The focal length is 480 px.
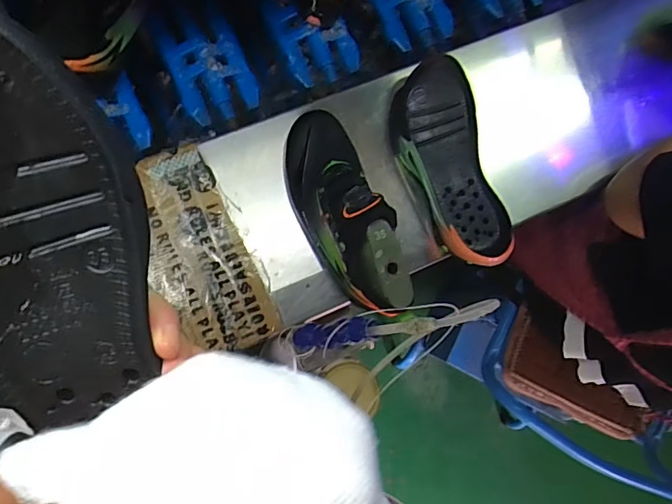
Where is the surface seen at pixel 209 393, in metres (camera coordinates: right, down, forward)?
(-0.046, 0.052, 0.176)

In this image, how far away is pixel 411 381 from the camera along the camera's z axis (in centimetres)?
130.4

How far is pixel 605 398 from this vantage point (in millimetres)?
893

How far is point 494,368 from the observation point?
86.4 cm

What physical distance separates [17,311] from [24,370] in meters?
0.027

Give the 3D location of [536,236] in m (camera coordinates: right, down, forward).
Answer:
(0.333, -0.025, 0.802)

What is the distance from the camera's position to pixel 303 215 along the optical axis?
0.543 m

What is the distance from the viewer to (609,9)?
0.732 m

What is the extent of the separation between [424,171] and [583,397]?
0.619 m

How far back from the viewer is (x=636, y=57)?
69.7 centimetres

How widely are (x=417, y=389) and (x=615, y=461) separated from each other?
19.14 inches

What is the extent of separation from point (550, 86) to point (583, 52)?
41.5 centimetres

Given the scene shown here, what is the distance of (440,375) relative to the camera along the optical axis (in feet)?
4.222

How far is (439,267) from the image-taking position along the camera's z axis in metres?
1.235

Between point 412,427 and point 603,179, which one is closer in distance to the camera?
point 603,179

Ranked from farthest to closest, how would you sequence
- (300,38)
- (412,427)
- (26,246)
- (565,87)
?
(412,427) > (565,87) > (300,38) > (26,246)

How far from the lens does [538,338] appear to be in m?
0.905

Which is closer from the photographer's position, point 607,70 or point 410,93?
point 410,93

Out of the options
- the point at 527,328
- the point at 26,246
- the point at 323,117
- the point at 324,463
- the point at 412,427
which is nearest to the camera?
the point at 324,463

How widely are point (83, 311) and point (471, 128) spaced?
497 mm

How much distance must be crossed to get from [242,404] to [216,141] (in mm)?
439

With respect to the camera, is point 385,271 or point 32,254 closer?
point 32,254

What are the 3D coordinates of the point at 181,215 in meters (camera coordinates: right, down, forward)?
(-0.176, -0.042, 0.549)
